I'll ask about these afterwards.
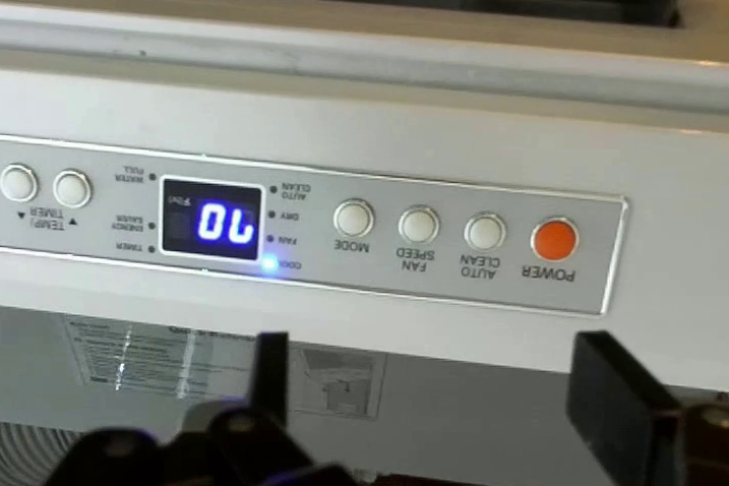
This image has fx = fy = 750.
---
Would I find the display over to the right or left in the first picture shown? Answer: left
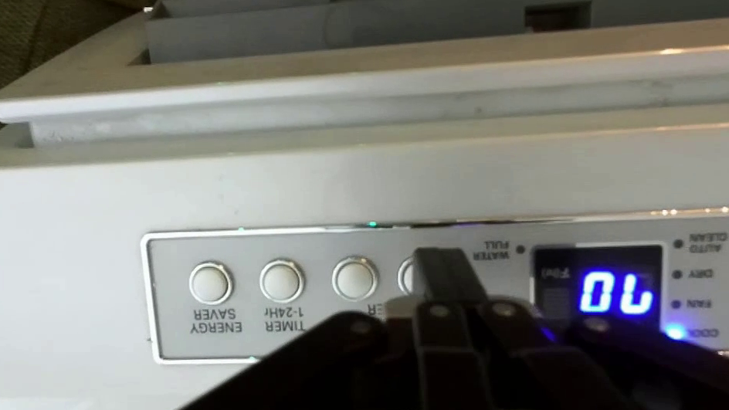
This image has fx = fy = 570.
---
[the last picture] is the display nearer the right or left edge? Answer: right
